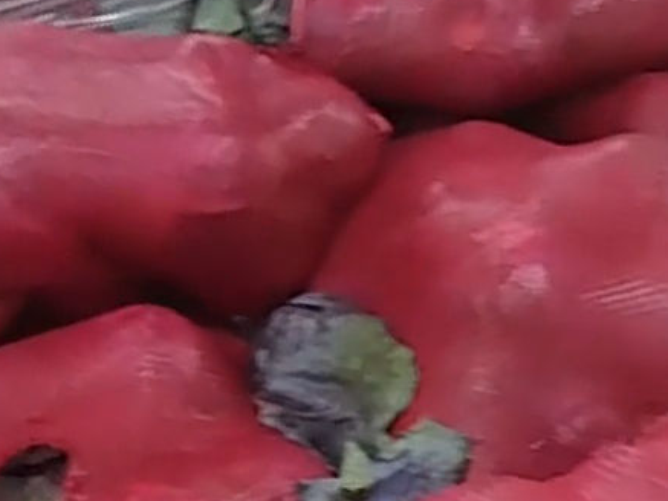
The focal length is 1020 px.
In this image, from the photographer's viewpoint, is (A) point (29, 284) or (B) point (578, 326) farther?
(A) point (29, 284)

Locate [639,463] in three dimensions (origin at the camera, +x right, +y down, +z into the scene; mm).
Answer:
(212, 148, 687)

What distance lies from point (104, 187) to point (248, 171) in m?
0.14

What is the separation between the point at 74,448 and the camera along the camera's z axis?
2.752ft

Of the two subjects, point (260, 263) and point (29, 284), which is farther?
point (260, 263)

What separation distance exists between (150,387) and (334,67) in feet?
1.33

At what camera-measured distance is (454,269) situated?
90.6 centimetres

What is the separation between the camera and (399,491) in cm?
80.6

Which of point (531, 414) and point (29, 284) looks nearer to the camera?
point (531, 414)

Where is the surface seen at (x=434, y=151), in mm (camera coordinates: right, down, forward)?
(106, -103, 1073)

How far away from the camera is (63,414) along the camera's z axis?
2.846 ft

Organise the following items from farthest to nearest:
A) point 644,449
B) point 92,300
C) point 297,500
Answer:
1. point 92,300
2. point 297,500
3. point 644,449

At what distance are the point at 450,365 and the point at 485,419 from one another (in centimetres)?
5.8

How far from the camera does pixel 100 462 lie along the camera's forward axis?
83.3 centimetres

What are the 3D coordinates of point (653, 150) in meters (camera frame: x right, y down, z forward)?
(0.308, -0.096, 0.976)

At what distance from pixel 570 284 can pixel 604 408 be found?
0.11 meters

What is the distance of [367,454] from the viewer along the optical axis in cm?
81.7

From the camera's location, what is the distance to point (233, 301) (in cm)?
107.1

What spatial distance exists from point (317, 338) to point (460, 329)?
14.8 cm

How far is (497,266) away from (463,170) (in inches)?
6.56

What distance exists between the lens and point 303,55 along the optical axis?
111.4 centimetres

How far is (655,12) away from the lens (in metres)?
1.13

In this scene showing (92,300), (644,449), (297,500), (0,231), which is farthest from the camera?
(92,300)
